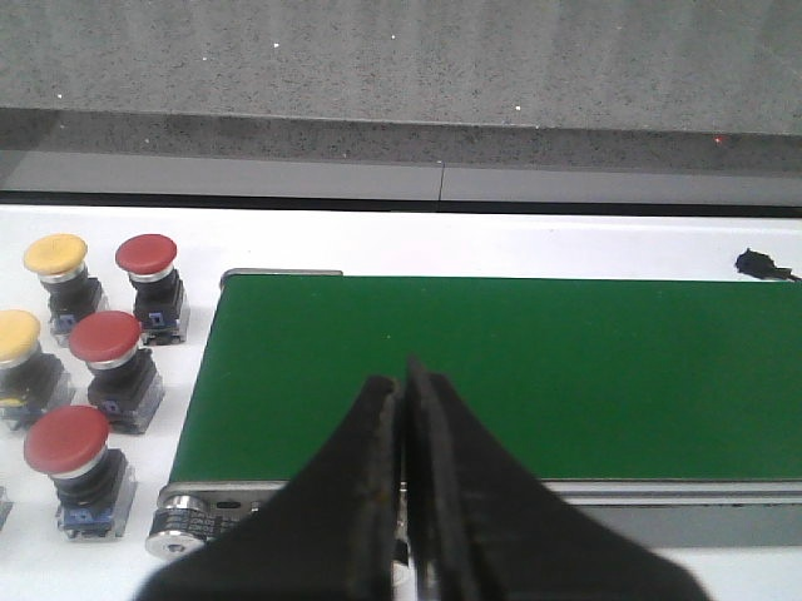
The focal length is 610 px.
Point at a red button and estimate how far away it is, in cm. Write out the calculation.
Position in the image: (68, 437)
Endpoints: (25, 440), (105, 440)
Size in pixels = 105 - 25 = 80 px
Actual size ≈ 3.8 cm
Depth = focal length * actual size / size in pixels = 610 * 3.8 / 80 = 29.0 cm
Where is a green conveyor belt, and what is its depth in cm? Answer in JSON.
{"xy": [599, 378], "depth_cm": 35.6}
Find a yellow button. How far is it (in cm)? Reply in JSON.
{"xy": [57, 253], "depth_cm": 40.8}
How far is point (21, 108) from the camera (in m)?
0.504
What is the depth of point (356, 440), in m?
0.092
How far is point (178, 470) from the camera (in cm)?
30.1
